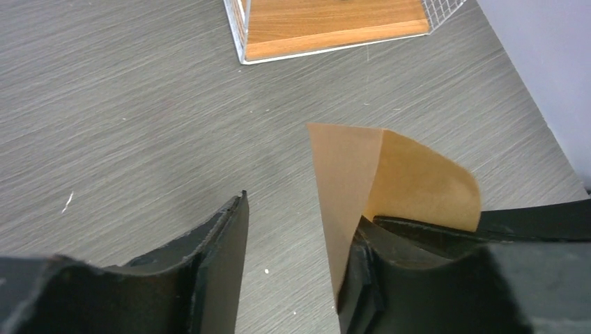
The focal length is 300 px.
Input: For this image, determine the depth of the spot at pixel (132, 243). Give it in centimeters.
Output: ~34 cm
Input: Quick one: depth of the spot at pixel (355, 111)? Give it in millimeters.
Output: ~428 mm
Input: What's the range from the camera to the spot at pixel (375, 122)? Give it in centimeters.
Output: ~43 cm
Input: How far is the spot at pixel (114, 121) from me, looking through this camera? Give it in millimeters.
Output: ~359 mm
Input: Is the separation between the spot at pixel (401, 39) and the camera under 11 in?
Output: no
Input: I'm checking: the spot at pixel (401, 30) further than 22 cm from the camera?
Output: yes
